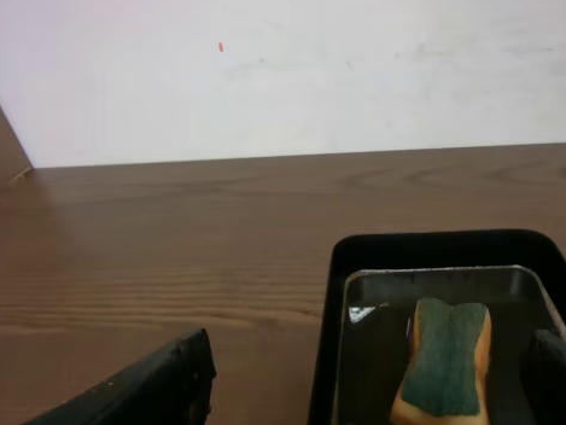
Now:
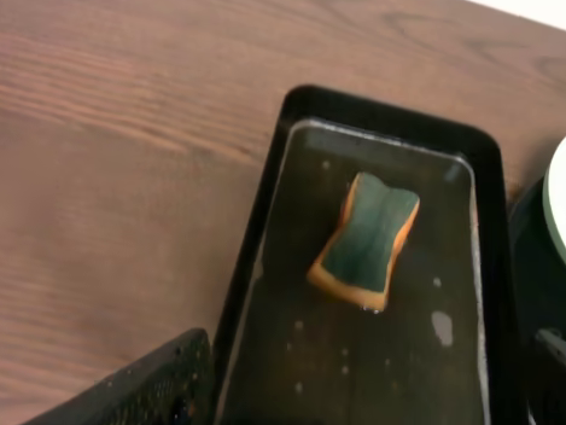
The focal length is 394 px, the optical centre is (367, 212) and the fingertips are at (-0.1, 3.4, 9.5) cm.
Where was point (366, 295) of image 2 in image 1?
[461, 422]
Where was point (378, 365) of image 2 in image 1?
out of view
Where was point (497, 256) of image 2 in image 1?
out of view
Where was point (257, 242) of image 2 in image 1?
[331, 397]
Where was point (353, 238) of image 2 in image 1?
[429, 363]
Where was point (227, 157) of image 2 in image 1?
[290, 321]
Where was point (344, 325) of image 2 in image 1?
out of view
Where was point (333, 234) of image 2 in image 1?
[408, 366]
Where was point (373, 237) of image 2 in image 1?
[450, 356]
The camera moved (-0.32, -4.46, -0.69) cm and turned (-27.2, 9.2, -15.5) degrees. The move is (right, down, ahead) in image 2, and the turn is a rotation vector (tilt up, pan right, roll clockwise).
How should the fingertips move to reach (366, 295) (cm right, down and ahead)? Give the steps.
Match in image 1: (461, 422)
Lens distortion: small
With the camera's turn undone = (461, 422) rotated by (27.2, -9.2, 15.5) degrees = (361, 225)
Disparity in y = 225 − 295 = -70 px
Pixels from centre = 225 − 212 = 13 px
Depth = (focal length × move down − pixels from centre × move ahead) ÷ disparity = (394 × (-4.46) − 13 × (-0.69)) ÷ (-70) = (-1757.24 − (-8.97)) ÷ (-70) = -1748.27 ÷ (-70) = 25.0 cm
Right of the camera = (x − centre x) × depth ÷ focal length = (366 − 367) × 25.0 ÷ 394 = -0.1 cm
Down from the camera = (y − centre y) × depth ÷ focal length = (295 − 212) × 25.0 ÷ 394 = 5.3 cm
Offset = (right, down, depth) − fingertips = (-0.1, 5.3, 25.0) − (-0.1, 3.4, 9.5) = (0.0, 1.9, 15.5) cm
Is that point where the fingertips would close? no
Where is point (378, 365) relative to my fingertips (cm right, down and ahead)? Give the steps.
Match in image 1: out of view, so can't triangulate
Depth ≈ 26.3 cm
Right of the camera = (x − centre x) × depth ÷ focal length = (378 − 367) × 26.3 ÷ 394 = 0.7 cm
Down from the camera = (y − centre y) × depth ÷ focal length = (365 − 212) × 26.3 ÷ 394 = 10.2 cm
Offset = (right, down, depth) − fingertips = (0.7, 10.2, 26.3) − (-0.1, 3.4, 9.5) = (0.8, 6.8, 16.8) cm
Is that point where the fingertips would close? no
